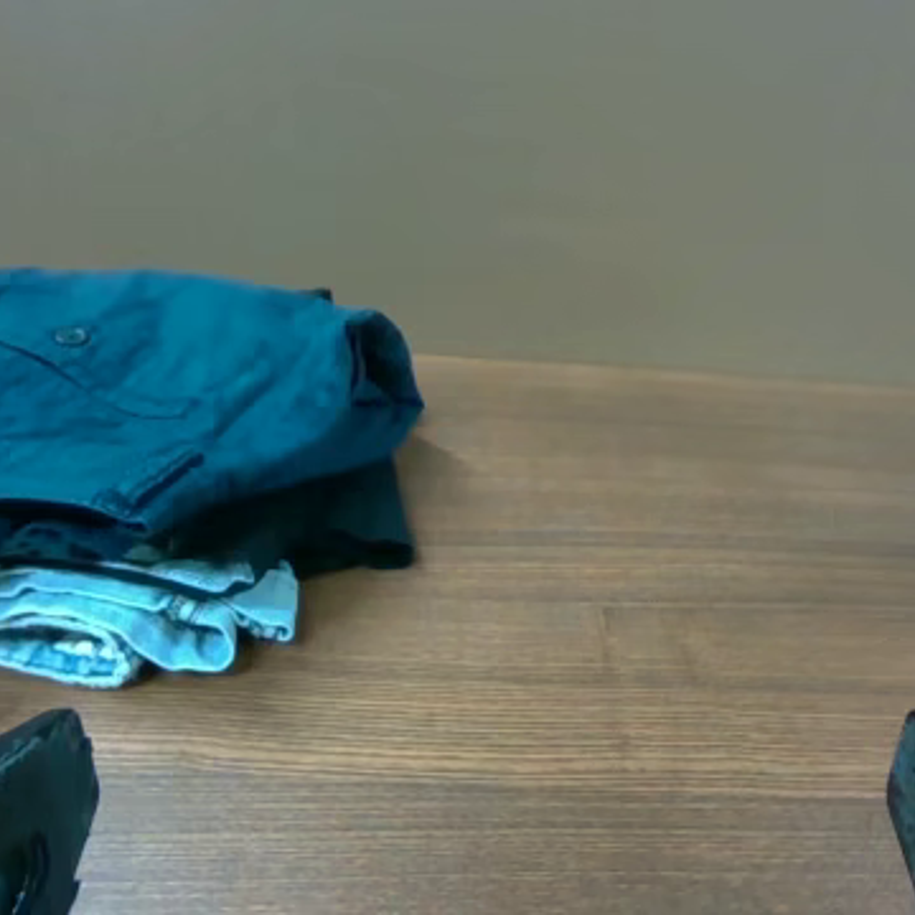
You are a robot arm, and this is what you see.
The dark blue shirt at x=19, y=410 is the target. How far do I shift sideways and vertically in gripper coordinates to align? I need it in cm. 18.5 cm to the left, then 5.0 cm down.
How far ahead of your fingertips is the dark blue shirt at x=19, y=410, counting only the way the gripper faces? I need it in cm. 22.1 cm.
